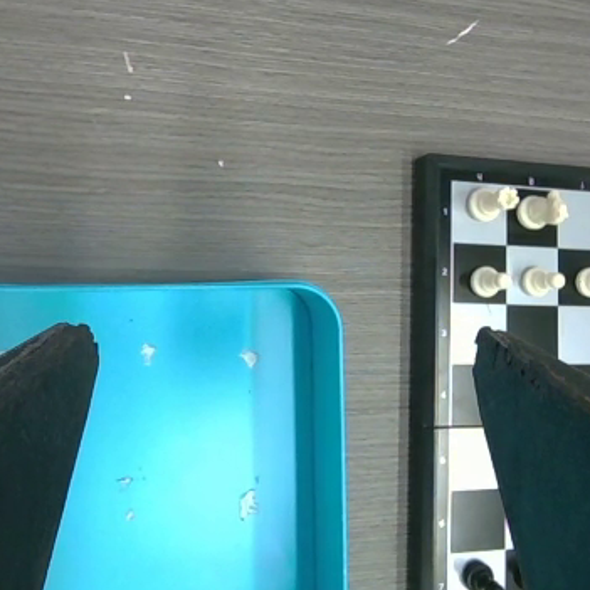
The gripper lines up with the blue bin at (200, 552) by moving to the left.
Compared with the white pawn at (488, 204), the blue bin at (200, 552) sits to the left in the photo.
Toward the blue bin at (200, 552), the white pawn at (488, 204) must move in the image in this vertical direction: down.
